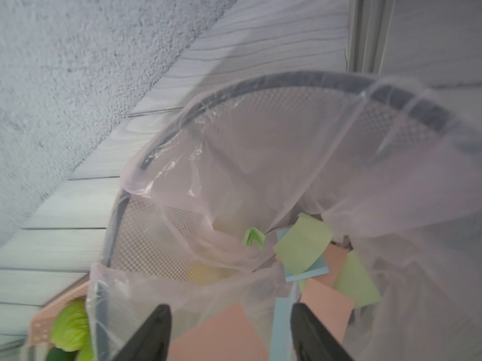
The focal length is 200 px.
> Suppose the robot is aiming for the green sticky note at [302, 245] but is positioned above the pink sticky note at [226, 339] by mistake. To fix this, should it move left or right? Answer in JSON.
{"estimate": "right"}
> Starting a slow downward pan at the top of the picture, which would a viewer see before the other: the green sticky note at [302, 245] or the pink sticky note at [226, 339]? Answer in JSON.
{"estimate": "the green sticky note"}
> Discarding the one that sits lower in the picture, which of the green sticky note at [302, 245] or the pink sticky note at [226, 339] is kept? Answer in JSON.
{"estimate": "the green sticky note"}
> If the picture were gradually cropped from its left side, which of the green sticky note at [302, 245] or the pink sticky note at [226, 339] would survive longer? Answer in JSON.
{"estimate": "the green sticky note"}
